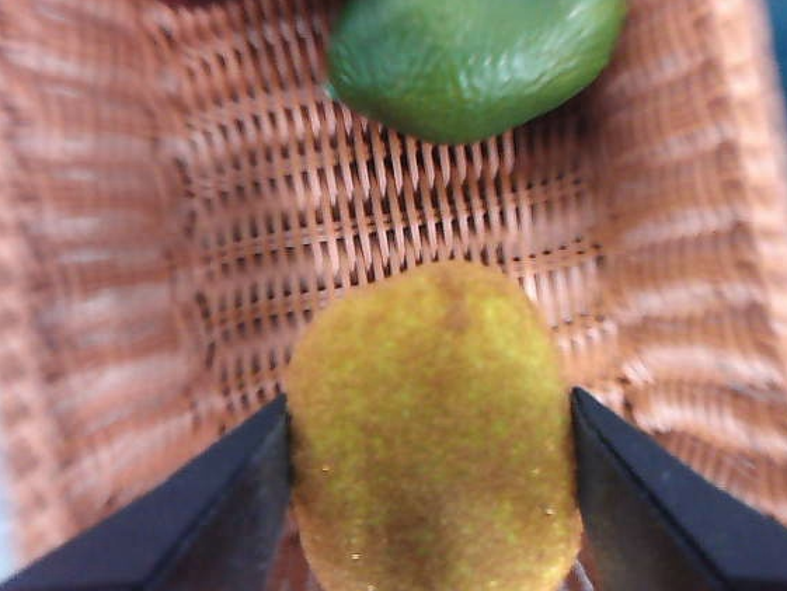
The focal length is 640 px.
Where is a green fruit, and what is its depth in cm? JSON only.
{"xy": [472, 24], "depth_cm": 15.8}
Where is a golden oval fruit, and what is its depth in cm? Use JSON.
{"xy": [429, 433], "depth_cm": 10.4}
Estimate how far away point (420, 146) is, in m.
0.21
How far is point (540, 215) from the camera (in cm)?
20.7
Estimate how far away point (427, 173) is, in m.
0.21
